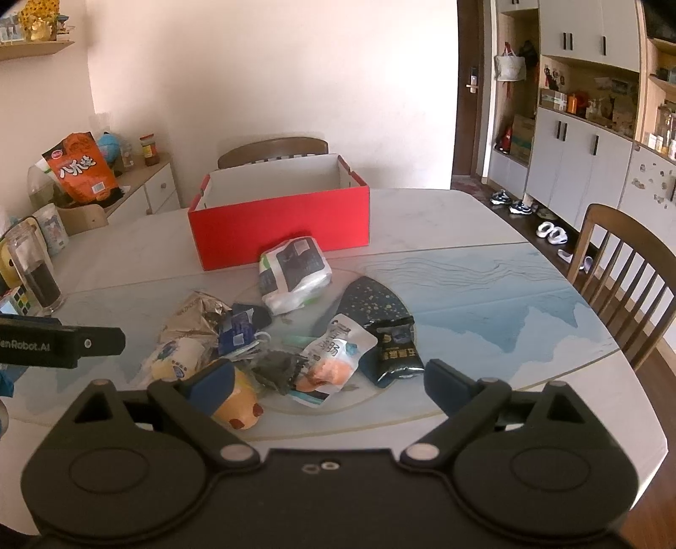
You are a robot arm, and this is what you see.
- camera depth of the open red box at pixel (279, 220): 46.5 cm.
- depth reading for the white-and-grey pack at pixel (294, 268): 42.0 cm.
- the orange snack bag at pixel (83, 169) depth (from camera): 63.2 cm.
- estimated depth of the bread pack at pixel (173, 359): 28.6 cm.
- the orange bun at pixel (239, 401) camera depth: 25.6 cm.
